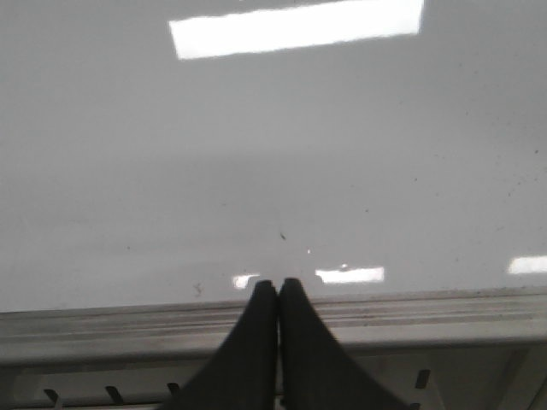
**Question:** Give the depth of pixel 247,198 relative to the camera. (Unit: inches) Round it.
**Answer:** Around 7in

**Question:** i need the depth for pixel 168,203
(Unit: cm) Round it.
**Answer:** Around 17cm

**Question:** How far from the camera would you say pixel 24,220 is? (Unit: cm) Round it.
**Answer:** Around 17cm

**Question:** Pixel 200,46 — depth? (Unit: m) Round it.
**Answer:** Around 0.18m

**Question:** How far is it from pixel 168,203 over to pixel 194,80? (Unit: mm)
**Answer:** Around 53mm

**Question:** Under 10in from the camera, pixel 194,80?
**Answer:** Yes

